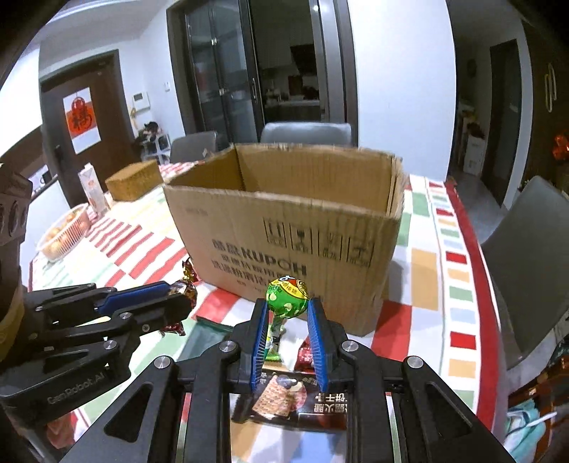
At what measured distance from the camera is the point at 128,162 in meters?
1.761

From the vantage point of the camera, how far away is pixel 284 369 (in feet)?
0.651

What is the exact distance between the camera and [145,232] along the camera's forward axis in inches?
17.25

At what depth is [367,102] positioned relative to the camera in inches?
40.36

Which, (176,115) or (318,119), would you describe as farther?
(318,119)

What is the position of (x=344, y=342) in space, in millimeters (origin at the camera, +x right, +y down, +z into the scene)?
(23, 39, 80)

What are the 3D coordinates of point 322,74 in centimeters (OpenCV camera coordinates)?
(25.2, -122.8, 121.4)

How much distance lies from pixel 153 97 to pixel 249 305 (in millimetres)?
2517

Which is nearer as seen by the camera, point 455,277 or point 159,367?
point 159,367

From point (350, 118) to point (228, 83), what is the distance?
1.050 metres

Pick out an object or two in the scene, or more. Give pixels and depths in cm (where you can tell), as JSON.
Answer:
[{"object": "wicker basket", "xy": [133, 183], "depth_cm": 59.5}, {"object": "candy", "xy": [190, 290], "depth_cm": 14.0}, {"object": "carton", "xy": [94, 188]}, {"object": "open cardboard box", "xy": [284, 228], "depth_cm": 15.9}, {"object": "fruit basket", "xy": [64, 235]}, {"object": "green lollipop", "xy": [287, 297], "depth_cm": 11.8}]

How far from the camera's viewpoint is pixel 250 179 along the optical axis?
329 mm

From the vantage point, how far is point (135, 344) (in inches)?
3.19

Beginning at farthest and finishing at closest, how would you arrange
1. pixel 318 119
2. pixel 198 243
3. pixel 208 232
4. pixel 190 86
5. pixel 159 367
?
pixel 318 119 > pixel 190 86 > pixel 198 243 > pixel 208 232 > pixel 159 367

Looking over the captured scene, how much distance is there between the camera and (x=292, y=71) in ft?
9.267

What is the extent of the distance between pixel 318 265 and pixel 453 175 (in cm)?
323.9

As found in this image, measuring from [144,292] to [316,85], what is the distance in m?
3.809

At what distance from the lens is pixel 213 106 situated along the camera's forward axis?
158.7 cm
